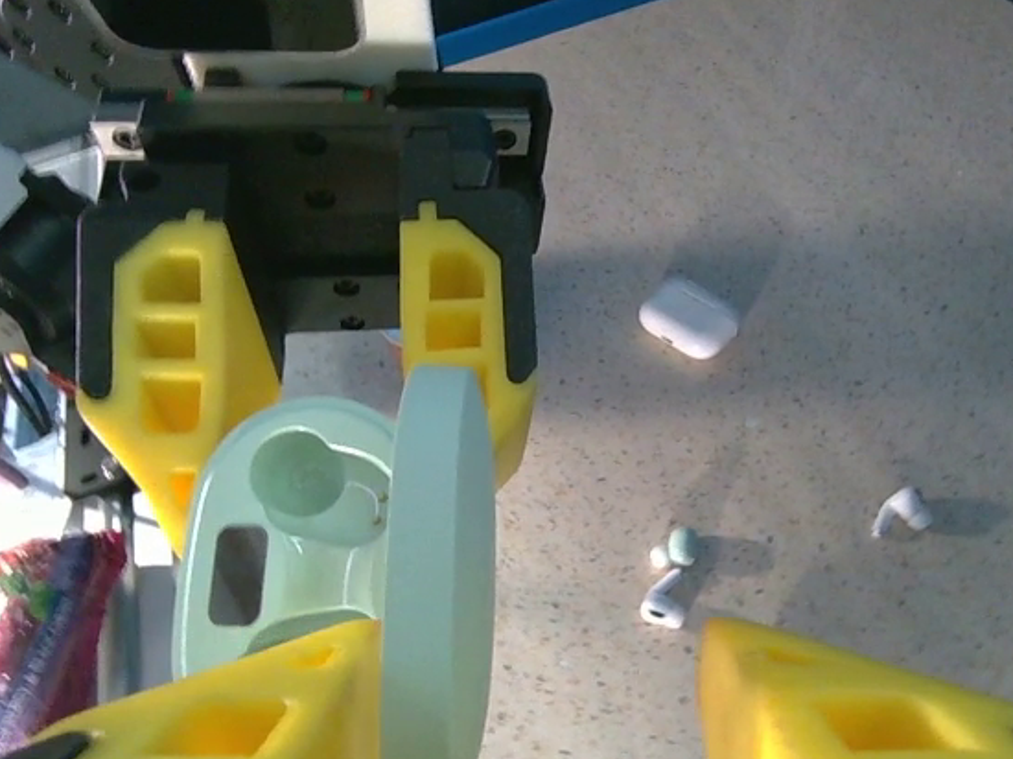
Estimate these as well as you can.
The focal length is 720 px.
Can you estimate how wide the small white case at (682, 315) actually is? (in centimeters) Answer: 5.6 centimeters
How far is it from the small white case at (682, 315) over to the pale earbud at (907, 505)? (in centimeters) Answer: 16.7 centimeters
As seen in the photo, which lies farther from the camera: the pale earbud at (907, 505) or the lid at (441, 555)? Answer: the pale earbud
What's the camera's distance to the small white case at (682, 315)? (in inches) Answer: 17.8 inches
